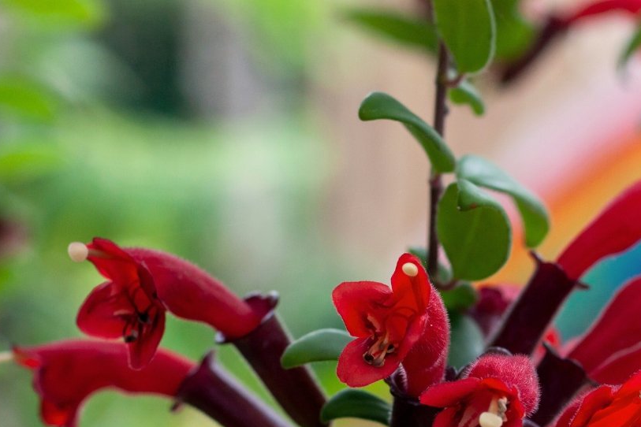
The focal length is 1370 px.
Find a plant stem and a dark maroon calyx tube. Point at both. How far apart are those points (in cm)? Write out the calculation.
Plant stem: pixel (433, 173), depth ~ 18.8 cm
Dark maroon calyx tube: pixel (271, 370), depth ~ 19.1 cm
Difference across the image ~ 3.5 cm
Depth difference = 19.1 - 18.8 = 0.3 cm
Straight-line distance = sqrt(difference across the image**2 + depth difference**2) = sqrt(3.5**2 + 0.3**2) = 3.5 cm
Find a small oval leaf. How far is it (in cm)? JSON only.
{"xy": [412, 125], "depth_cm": 17.8}
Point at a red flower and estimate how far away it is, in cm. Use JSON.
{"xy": [90, 377], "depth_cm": 20.4}
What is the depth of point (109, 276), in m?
0.18
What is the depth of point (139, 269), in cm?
18.1
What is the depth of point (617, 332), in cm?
19.1
